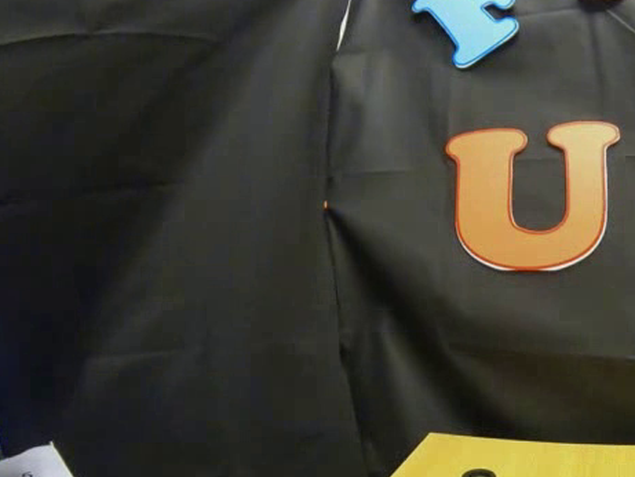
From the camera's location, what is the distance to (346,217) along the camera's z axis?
0.91 meters

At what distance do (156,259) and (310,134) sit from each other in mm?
429

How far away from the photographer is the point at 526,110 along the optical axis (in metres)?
0.69

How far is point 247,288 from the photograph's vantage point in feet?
2.83

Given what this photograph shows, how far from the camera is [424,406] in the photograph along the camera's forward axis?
79.6cm

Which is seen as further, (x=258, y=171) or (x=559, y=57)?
(x=258, y=171)

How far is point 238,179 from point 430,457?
2.240 ft

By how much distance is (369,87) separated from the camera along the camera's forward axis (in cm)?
93.0

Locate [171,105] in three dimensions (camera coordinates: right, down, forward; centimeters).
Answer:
(-30.9, -29.9, 80.4)

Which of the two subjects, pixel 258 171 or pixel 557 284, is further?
pixel 258 171

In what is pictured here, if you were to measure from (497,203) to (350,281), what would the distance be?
0.36 meters

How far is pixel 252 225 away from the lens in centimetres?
87.7

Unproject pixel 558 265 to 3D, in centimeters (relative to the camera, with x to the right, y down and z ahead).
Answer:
(37.6, 4.0, 61.4)

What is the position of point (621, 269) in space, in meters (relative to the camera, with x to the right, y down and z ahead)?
(0.450, 0.038, 0.541)

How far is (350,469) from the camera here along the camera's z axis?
884 millimetres

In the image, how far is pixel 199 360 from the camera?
809mm

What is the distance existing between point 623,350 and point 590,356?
0.181ft

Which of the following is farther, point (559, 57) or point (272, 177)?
point (272, 177)

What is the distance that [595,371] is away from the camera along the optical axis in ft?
1.79

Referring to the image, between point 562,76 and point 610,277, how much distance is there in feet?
1.37

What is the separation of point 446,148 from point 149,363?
0.72 meters
